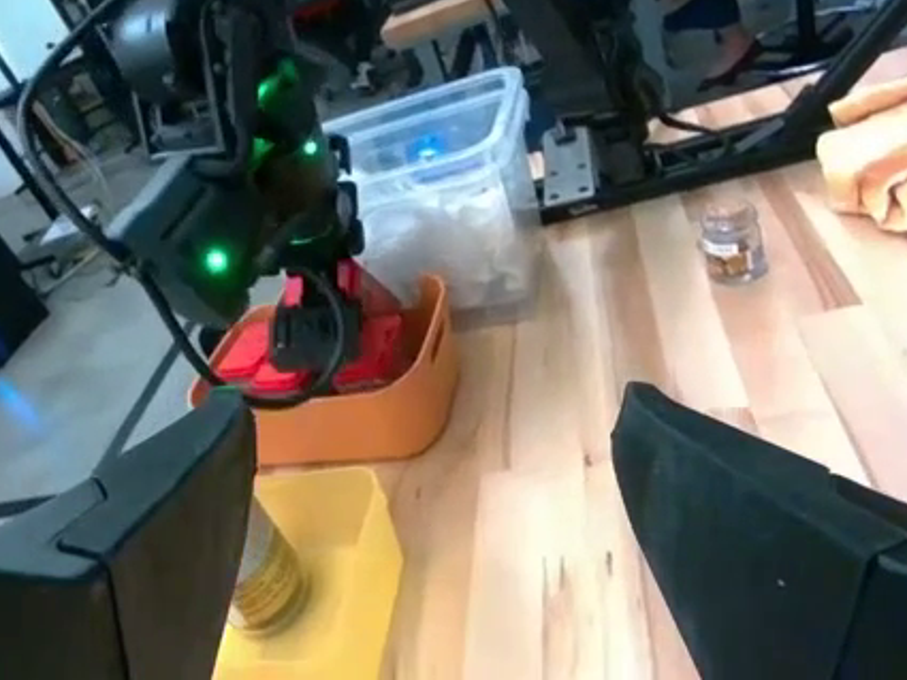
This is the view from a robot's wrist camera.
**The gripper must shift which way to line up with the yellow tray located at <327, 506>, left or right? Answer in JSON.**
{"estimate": "left"}

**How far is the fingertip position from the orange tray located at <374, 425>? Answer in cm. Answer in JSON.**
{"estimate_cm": 40.6}

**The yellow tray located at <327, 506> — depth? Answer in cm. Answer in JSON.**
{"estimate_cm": 46.4}

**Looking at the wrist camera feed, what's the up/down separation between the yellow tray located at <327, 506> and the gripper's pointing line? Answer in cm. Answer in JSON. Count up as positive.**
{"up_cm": -23.1}

